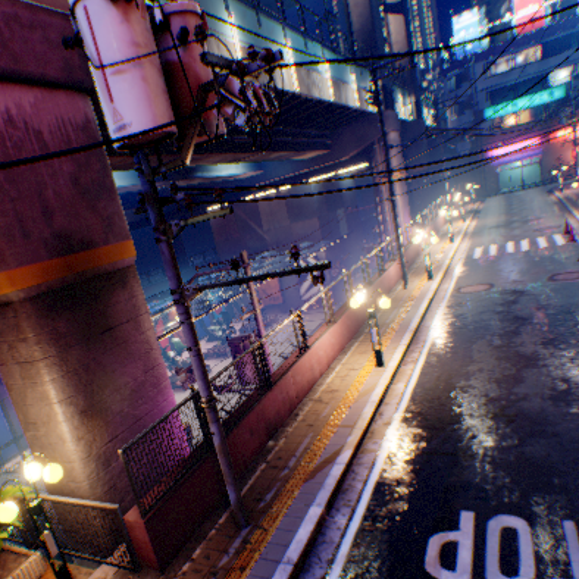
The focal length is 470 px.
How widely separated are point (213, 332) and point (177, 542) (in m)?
43.3

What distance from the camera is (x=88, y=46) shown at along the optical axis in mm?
5386

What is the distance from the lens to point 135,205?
40687 millimetres

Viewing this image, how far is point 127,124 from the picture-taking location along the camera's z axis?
542 cm

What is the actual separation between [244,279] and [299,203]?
4327 centimetres

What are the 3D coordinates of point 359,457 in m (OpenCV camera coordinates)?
(1.38, 3.47, 9.53)

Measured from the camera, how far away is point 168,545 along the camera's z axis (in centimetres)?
689

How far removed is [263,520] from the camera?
765cm

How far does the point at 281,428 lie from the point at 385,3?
4598 centimetres

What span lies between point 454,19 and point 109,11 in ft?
220

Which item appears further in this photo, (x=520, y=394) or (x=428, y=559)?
(x=520, y=394)

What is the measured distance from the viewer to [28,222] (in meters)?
7.34

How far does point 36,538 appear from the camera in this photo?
24.5 feet

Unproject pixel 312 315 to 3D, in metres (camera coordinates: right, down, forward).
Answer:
(1.97, 2.83, 48.06)

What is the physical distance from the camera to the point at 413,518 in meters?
7.51

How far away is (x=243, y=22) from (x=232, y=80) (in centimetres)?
1389

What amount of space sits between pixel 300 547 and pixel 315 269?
169 inches

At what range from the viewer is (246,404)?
9.65 metres

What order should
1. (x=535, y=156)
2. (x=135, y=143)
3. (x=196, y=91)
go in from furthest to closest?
(x=535, y=156), (x=196, y=91), (x=135, y=143)

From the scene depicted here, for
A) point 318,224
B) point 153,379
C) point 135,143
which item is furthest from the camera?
point 318,224

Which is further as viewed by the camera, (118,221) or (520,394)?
(520,394)

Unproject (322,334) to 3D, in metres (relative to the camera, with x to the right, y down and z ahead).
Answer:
(0.90, 1.41, 14.27)

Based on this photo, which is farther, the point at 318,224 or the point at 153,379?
the point at 318,224
